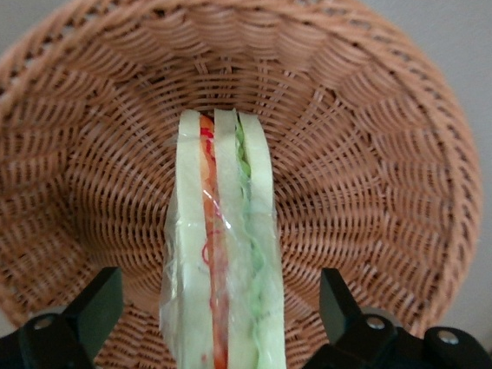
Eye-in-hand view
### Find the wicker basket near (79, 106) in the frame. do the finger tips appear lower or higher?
lower

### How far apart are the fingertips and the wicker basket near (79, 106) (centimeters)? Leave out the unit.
12.8

